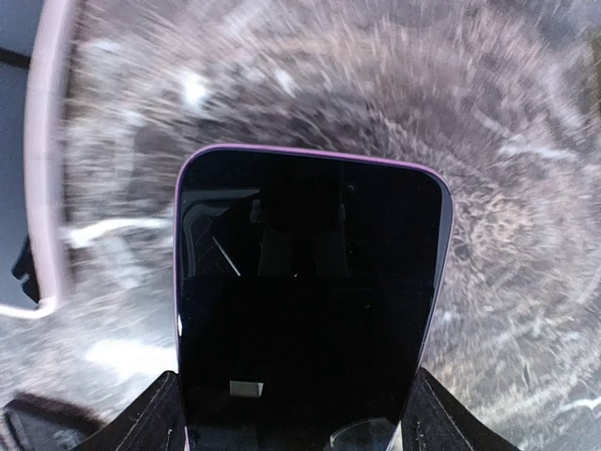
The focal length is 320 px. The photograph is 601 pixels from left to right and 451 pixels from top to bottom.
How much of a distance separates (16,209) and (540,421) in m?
0.27

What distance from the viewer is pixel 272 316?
8.2cm

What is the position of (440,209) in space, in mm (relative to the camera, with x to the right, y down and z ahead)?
(41, -4, 82)

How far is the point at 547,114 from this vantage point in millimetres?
100

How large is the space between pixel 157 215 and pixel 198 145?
28 millimetres

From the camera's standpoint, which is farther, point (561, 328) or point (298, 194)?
point (561, 328)

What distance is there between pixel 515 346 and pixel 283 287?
11.3 centimetres

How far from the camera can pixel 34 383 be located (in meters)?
0.12

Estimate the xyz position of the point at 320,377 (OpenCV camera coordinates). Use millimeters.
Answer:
(8, 42, 83)

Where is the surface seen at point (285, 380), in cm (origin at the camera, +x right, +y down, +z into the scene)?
(-0.2, 4.3, 8.3)

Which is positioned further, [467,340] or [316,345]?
[467,340]

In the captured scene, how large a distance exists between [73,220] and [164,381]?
0.07 m

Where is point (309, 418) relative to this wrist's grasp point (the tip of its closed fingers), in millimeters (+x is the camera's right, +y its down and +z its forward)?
(5, 6, -8)

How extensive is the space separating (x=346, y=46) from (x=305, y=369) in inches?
4.07

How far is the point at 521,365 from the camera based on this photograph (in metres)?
0.11

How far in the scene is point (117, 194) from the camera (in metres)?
0.10

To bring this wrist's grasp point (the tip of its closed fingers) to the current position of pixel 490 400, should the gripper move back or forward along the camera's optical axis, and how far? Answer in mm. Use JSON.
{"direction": "forward", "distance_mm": 23}

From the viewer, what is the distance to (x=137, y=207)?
10.4 centimetres

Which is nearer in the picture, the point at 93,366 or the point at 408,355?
the point at 408,355

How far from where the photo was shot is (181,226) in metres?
0.08

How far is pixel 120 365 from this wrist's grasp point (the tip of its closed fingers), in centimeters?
7.4

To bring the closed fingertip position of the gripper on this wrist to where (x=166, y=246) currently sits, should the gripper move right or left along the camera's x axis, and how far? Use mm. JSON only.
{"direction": "left", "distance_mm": 44}

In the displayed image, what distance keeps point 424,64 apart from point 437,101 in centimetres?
1.4

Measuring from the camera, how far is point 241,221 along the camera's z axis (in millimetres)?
80

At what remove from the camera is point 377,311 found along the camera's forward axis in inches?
3.24
